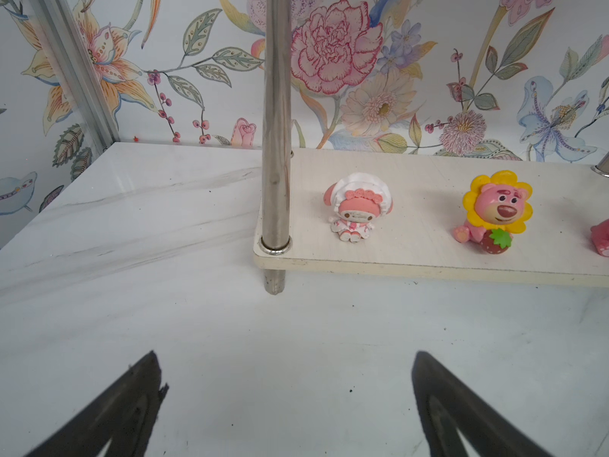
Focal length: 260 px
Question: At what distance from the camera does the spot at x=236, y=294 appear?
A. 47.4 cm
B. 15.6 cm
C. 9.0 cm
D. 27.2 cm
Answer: D. 27.2 cm

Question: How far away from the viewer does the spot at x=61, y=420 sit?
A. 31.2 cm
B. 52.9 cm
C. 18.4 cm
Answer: C. 18.4 cm

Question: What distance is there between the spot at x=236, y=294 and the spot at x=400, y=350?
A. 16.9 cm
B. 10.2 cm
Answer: A. 16.9 cm

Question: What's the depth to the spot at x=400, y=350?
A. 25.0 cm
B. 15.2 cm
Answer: A. 25.0 cm

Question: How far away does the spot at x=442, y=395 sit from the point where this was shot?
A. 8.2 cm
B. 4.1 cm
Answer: A. 8.2 cm

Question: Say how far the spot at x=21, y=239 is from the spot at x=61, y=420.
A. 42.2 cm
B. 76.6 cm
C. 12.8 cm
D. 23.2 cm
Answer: D. 23.2 cm

